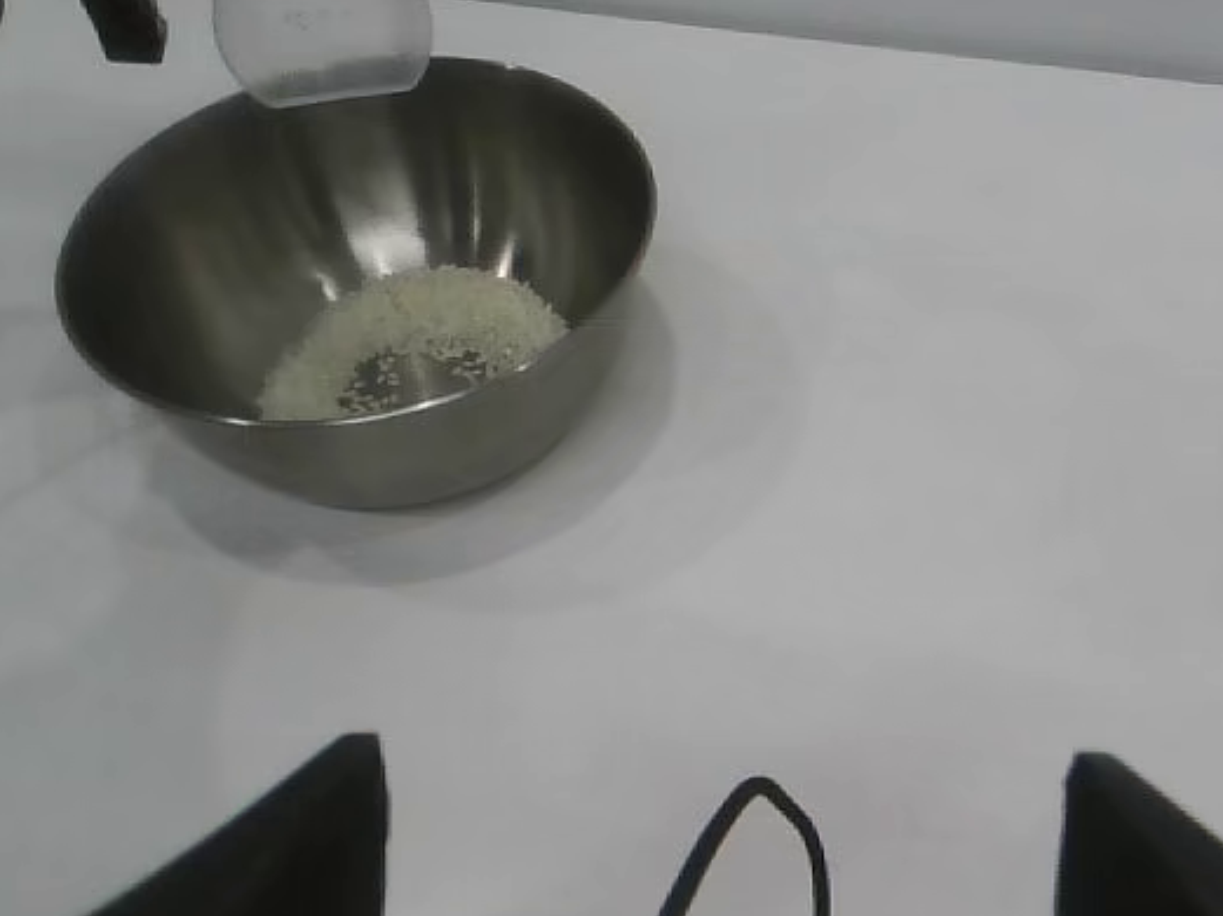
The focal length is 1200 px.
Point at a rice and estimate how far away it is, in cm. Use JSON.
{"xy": [456, 322], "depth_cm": 52.5}
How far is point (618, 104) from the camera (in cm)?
65.9
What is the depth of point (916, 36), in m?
0.750
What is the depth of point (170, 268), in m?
0.472
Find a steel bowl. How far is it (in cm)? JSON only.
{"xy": [252, 212], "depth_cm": 50.1}
